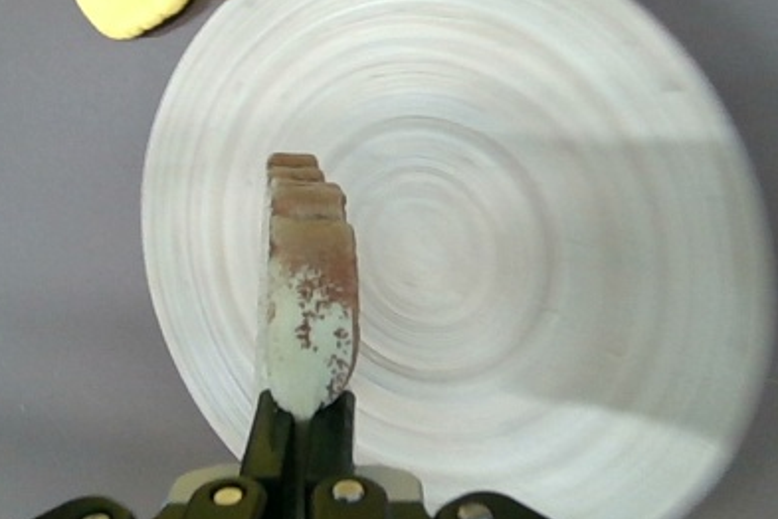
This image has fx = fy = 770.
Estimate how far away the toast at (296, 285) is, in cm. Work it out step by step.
Real span ≈ 1.9 cm
Endpoints: (262, 284), (357, 289)
Span in the image = √((357 - 262)² + (289 - 284)²) = 95 px
Distance from the camera = focal length · real span / span in the image = 770 · 1.9 / 95 = 15.4 cm
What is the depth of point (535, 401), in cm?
35.0
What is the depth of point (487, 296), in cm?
35.5
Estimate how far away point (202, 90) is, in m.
0.384
